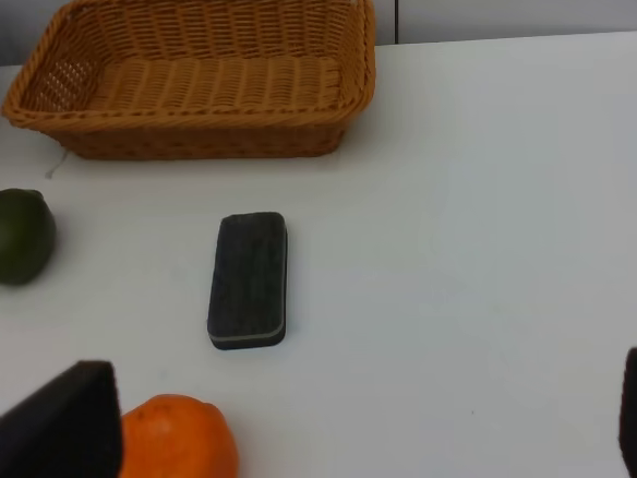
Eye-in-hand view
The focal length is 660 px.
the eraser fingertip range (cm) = 34
